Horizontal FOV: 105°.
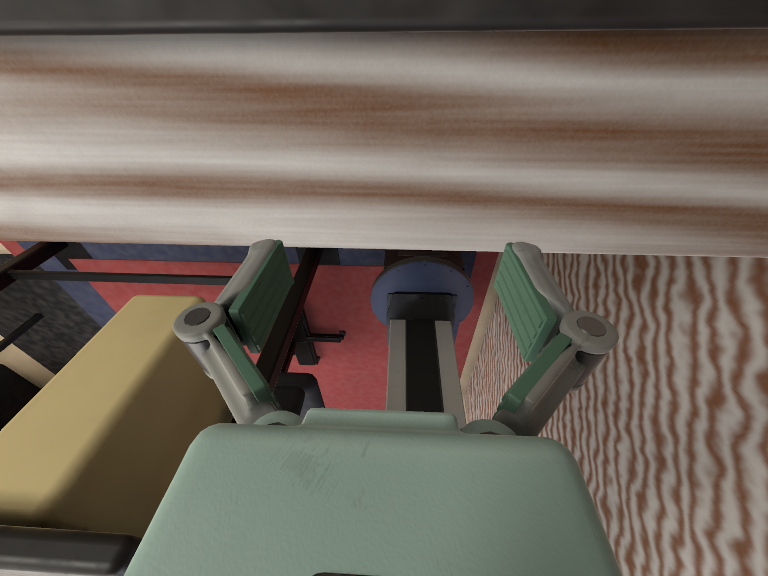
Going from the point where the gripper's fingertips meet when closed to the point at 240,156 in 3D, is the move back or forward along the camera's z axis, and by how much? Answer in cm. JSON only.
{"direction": "forward", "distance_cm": 4.1}

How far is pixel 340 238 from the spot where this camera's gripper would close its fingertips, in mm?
87

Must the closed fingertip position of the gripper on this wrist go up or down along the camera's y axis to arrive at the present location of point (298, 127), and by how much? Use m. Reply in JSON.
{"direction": "up", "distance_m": 0.078}

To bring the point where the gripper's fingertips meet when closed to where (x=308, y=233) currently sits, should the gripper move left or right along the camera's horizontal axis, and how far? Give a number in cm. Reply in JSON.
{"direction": "left", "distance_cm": 5.8}

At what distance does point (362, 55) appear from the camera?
0.142 metres

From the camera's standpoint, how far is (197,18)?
0.417 feet

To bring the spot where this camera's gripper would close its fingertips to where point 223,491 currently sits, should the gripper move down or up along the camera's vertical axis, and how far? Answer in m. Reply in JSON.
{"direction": "down", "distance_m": 0.045}

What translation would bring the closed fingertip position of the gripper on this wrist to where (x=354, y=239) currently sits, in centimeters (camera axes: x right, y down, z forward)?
(-2.5, -2.3, 7.6)

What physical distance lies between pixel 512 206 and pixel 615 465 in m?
0.816

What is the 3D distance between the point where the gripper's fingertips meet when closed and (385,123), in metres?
0.082

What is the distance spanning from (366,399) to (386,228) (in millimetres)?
2259

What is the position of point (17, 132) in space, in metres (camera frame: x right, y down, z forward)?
(-0.217, -0.092, 0.174)

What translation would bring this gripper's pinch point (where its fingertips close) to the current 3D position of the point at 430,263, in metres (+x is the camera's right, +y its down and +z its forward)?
(0.171, -0.080, 0.968)

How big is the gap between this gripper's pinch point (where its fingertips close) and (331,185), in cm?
8.2

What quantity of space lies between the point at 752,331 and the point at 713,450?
205 mm

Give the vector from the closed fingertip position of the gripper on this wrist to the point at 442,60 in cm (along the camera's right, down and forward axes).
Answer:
(2.4, -9.7, 0.6)

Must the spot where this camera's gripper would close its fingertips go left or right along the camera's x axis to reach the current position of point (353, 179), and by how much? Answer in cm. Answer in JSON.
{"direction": "left", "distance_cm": 2.3}

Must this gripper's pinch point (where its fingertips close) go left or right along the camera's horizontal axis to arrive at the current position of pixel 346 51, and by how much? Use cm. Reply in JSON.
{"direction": "left", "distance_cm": 2.2}

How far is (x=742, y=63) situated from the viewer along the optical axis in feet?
0.448

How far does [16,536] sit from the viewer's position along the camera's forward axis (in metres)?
0.310
